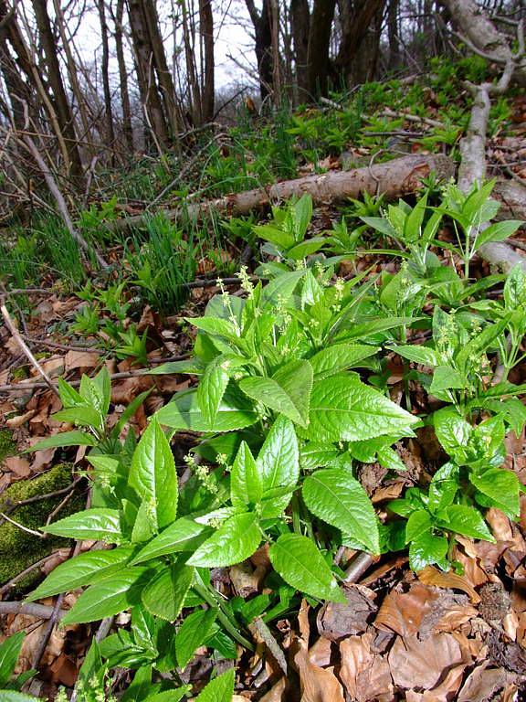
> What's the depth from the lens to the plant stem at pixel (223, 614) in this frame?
12.4 in from the camera.
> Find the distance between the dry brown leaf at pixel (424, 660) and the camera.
Its depth is about 12.5 in.
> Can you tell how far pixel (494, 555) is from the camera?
Pixel (494, 555) sits about 14.2 in away.
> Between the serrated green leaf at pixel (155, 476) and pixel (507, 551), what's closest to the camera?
The serrated green leaf at pixel (155, 476), it seems.
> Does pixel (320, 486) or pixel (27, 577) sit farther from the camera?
That's pixel (27, 577).
